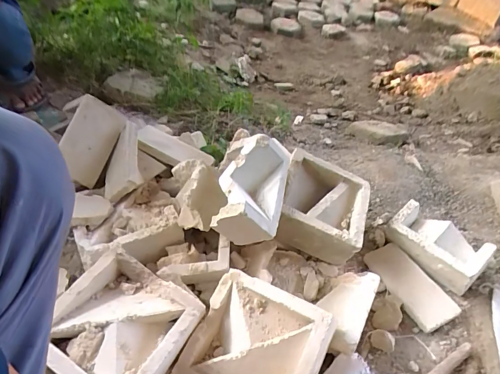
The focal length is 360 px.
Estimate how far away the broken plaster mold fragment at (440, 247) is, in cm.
83.5
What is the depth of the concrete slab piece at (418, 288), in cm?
79.7
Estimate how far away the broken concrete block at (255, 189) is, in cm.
73.7
